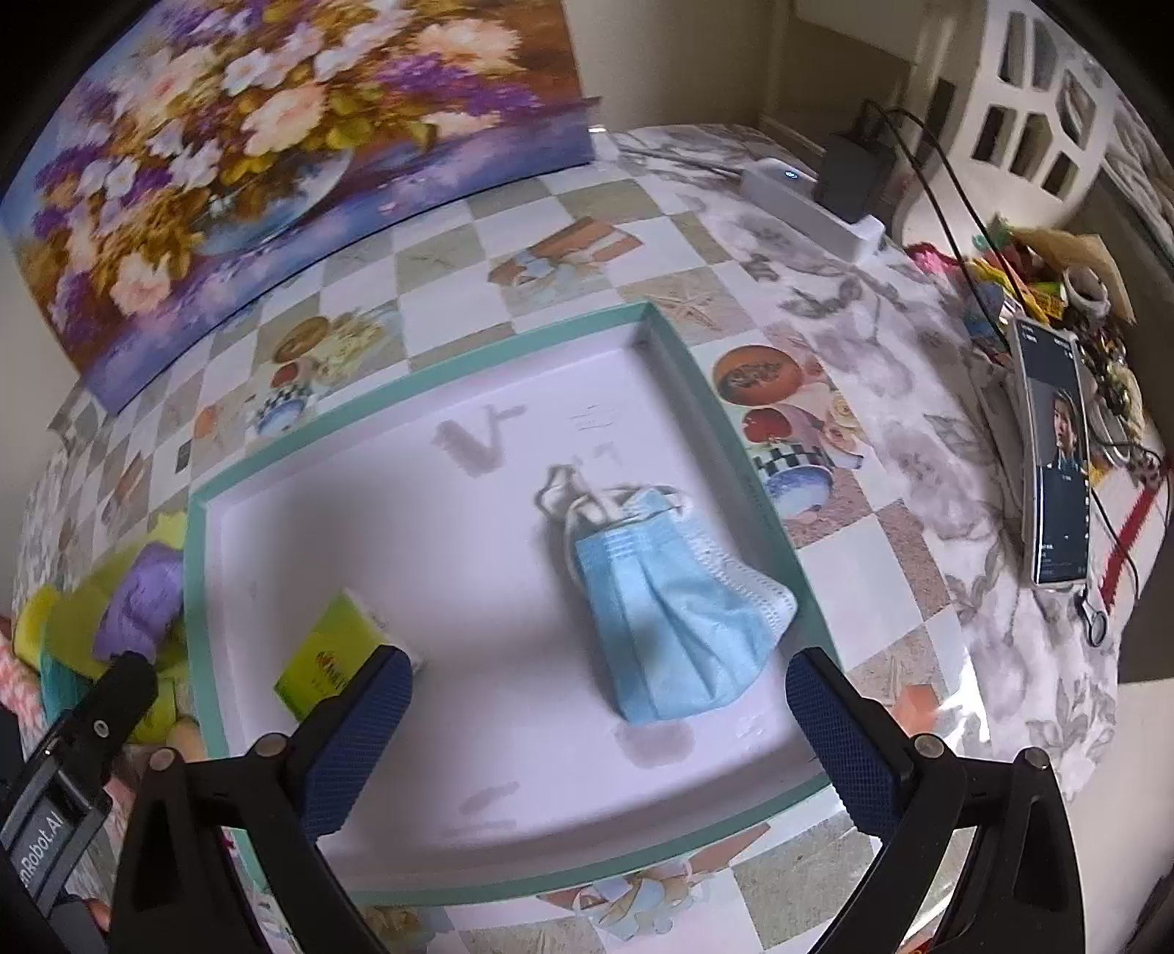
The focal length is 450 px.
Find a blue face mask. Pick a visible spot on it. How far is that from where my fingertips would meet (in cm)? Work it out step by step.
Where the fingertips would meet: pixel (598, 640), depth ~ 12.9 cm
Blue face mask: pixel (690, 624), depth ~ 15.9 cm
Forward = object depth - fingertip depth = 15.9 - 12.9 = 3.0 cm
Right of the fingertips ~ 3.4 cm
Down from the fingertips ~ 0.3 cm
Straight-line distance = sqrt(forward**2 + right**2 + down**2) = sqrt(3.0**2 + 3.4**2 + 0.3**2) = 4.5 cm
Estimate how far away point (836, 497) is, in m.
0.199
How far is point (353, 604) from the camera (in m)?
0.168
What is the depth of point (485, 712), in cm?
17.4
